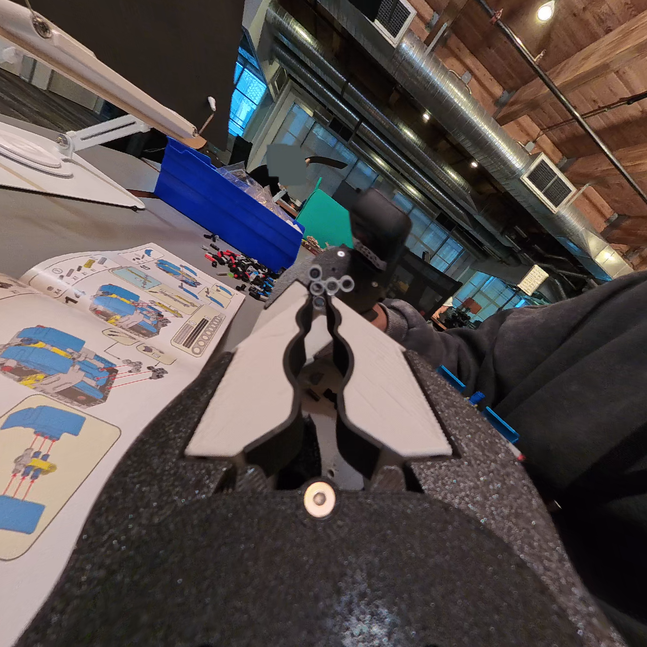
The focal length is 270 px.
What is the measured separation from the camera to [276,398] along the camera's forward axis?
77 millimetres

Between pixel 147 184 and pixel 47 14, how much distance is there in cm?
36.1

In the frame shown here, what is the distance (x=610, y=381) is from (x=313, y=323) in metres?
0.298

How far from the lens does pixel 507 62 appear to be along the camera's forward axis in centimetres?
301.1

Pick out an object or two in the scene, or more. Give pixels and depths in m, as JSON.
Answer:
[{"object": "grey desk", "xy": [70, 223], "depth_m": 0.270}]

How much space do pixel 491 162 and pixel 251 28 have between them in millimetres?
3980

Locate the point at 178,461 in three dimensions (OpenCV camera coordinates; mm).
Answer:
(-33, 31, 62)

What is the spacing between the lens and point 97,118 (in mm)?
3586

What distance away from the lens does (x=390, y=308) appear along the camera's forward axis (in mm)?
363

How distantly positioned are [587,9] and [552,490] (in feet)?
12.883

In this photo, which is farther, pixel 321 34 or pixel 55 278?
pixel 321 34

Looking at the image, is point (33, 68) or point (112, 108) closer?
point (112, 108)

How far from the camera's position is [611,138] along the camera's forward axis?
3029mm

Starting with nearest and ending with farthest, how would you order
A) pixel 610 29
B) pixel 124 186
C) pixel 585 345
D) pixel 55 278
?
pixel 55 278, pixel 585 345, pixel 124 186, pixel 610 29

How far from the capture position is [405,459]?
63 millimetres

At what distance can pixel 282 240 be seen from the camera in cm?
53.9

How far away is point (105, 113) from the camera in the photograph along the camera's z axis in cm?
342.5

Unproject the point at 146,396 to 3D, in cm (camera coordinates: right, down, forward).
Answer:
(-9.9, 4.1, 15.2)
